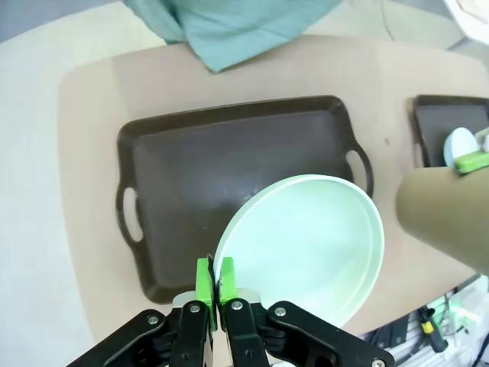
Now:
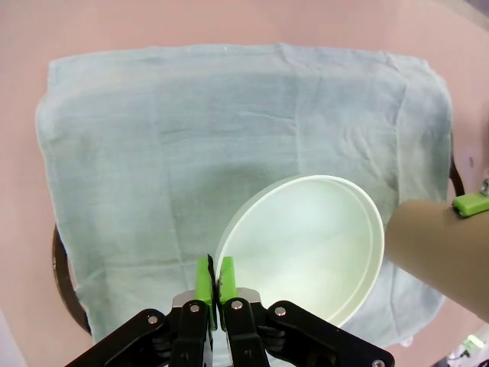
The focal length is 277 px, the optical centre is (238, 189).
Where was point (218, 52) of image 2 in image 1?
[197, 99]
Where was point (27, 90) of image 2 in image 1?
[99, 122]
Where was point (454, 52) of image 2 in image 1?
[363, 67]
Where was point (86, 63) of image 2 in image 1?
[131, 109]
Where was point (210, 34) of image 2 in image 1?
[193, 90]
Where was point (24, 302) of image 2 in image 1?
[88, 241]
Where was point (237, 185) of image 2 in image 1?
[210, 163]
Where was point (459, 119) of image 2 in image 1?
[369, 113]
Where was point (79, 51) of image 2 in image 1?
[126, 102]
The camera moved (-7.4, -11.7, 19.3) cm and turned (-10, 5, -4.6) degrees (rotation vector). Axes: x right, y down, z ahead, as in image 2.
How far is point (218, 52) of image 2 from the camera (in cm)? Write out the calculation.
Match in image 1: (197, 99)
Lens distortion: too large to triangulate
Depth ≈ 21.6 cm
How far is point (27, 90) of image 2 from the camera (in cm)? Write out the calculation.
Match in image 1: (99, 122)
Lens distortion: too large to triangulate
Depth ≈ 18.7 cm
